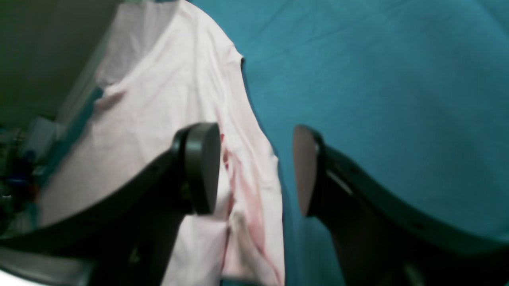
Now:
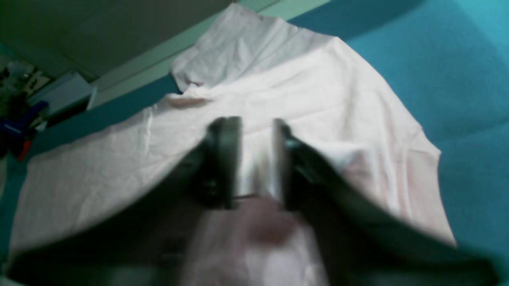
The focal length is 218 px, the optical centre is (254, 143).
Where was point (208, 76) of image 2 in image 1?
[119, 74]
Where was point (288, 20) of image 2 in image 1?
[154, 1]
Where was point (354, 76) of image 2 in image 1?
[197, 25]
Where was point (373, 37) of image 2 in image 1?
out of view
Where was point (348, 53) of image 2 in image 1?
[192, 8]
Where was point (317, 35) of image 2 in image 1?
[172, 4]
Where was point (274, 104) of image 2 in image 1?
[157, 73]
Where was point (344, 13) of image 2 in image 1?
out of view
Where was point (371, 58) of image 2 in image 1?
[205, 5]
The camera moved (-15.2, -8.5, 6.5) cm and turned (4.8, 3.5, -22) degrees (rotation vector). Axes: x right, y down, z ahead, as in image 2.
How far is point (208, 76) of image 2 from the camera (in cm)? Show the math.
In image 1: (119, 74)
Lens distortion: small
With the camera's turn undone = (119, 74) rotated by (-4.8, -3.5, 22) degrees = (138, 43)
Disparity in x = 138 − 208 = -70 px
Pixels from centre = 138 − 254 = -116 px
Depth = (focal length × move right − pixels from centre × move ahead) ÷ disparity = (218 × (-15.2) − (-116) × 6.5) ÷ (-70) = (-3313.6 − (-754)) ÷ (-70) = -2559.6 ÷ (-70) = 36.6 cm
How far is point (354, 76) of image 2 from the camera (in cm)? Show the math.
In image 1: (197, 25)
Lens distortion: small
With the camera's turn undone = (197, 25) rotated by (-4.8, -3.5, 22) degrees = (229, 32)
Disparity in x = 229 − 354 = -125 px
Pixels from centre = 229 − 254 = -25 px
Depth = (focal length × move right − pixels from centre × move ahead) ÷ disparity = (218 × (-15.2) − (-25) × 6.5) ÷ (-125) = (-3313.6 − (-162.5)) ÷ (-125) = -3151.1 ÷ (-125) = 25.2 cm
